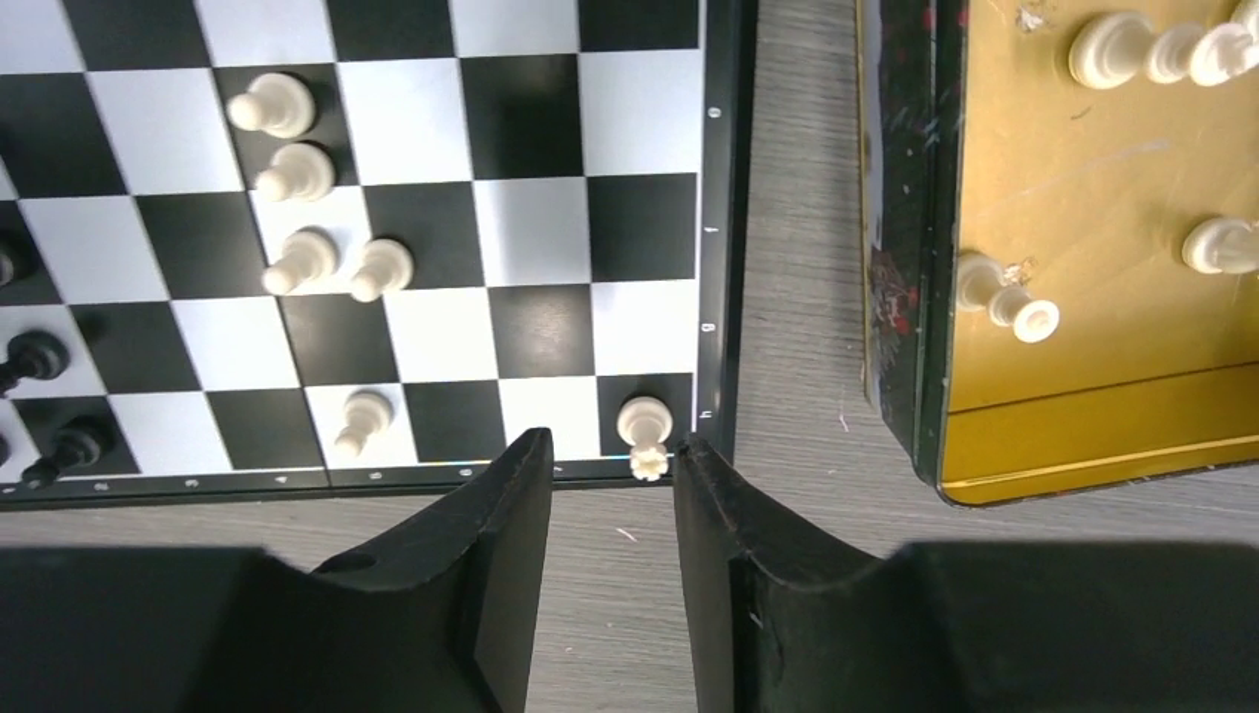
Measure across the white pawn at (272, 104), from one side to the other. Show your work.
True span: about 1.5 cm
Opposite edges: (266, 133), (279, 75)
Span in the image = sqrt((279 - 266)^2 + (133 - 75)^2) = 59 px
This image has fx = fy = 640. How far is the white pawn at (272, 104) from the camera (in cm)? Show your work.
Distance = focal length * true span / span in the image = 640 * 1.5 / 59 = 16.3 cm
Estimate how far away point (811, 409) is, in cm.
23.6
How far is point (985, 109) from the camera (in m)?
0.187
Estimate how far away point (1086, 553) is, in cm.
3.4
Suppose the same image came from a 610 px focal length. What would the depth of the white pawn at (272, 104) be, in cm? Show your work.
Distance = focal length * true span / span in the image = 610 * 1.5 / 59 = 15.5 cm
